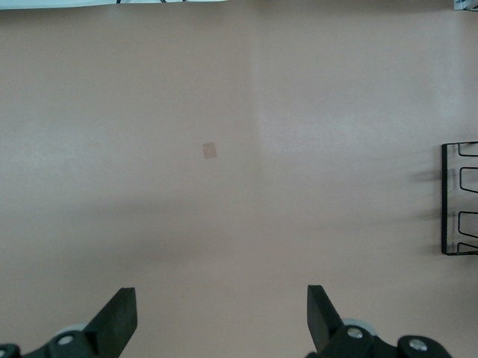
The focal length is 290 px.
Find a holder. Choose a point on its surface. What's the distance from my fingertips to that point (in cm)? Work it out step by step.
Where the fingertips would meet: at (223, 291), depth ~ 16.4 cm
Holder: at (459, 198), depth ~ 58.1 cm
Ahead = object depth - fingertip depth = 58.1 - 16.4 = 41.7 cm
Right of the fingertips ~ 45.2 cm
Down from the fingertips ~ -3.0 cm
Total distance = sqrt(ahead**2 + right**2 + down**2) = sqrt(41.7**2 + 45.2**2 + (-3.0)**2) = 61.6 cm
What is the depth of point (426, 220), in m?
0.582
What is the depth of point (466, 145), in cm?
57.3
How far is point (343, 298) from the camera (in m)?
0.589
